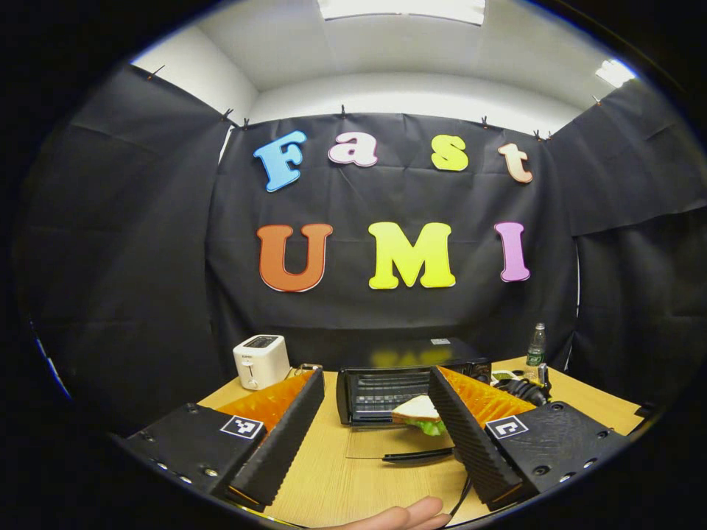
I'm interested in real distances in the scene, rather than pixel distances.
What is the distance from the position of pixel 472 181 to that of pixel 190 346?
141.6 centimetres

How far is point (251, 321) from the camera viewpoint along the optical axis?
2.758 ft

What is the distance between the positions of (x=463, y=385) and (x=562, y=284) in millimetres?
1040

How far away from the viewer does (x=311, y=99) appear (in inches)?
41.46

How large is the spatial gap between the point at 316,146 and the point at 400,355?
40.19 inches

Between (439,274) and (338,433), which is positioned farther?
(439,274)

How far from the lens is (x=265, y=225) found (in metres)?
0.90

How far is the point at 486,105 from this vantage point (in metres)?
1.02

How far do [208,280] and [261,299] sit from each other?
0.27 m

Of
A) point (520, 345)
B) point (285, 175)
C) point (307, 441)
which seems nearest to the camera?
point (307, 441)

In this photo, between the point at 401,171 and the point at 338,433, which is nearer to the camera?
the point at 338,433

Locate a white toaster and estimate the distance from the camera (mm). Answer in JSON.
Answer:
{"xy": [260, 361], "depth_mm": 547}

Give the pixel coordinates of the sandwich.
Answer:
(418,410)

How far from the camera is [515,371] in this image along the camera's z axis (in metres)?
0.56

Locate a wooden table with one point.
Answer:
(346, 486)

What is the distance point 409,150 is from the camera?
3.097 ft

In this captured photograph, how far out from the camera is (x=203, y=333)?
2.518 feet

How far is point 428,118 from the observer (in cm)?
96.3

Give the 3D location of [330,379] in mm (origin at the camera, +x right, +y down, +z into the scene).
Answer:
(-86, 427, 691)

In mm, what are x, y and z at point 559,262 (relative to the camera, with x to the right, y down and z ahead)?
(894, -21, 738)
